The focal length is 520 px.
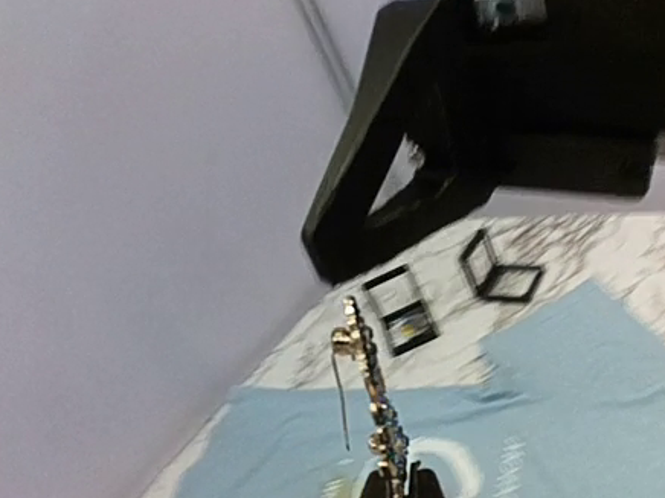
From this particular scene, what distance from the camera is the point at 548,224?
0.72 meters

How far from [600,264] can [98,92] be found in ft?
2.29

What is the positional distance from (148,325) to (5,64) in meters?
0.40

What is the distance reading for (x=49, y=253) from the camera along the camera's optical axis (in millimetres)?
593

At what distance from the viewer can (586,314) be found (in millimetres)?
538

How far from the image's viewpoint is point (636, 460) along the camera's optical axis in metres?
0.36

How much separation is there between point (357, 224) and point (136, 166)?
633 mm

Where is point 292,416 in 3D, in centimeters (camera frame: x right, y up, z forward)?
(-5.5, -21.6, 64.3)

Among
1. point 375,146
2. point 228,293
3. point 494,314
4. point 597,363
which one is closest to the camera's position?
point 375,146

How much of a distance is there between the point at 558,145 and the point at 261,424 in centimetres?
60.4

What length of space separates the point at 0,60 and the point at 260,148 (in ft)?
1.38

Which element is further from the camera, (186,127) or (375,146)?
(186,127)

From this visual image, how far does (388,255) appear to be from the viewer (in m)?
0.12

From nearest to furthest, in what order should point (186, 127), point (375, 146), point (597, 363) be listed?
point (375, 146) → point (597, 363) → point (186, 127)

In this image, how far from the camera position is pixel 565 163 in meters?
0.14

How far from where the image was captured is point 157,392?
692 millimetres

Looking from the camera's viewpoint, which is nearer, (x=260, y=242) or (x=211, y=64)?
(x=211, y=64)

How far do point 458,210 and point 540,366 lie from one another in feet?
1.43

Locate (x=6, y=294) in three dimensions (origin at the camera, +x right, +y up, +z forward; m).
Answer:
(-0.407, -0.060, 0.556)

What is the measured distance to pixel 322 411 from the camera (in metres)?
0.63

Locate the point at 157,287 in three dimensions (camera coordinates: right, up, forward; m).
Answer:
(-0.245, -0.054, 0.695)

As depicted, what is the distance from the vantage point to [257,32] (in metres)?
0.79

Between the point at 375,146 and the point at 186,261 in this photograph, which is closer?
the point at 375,146
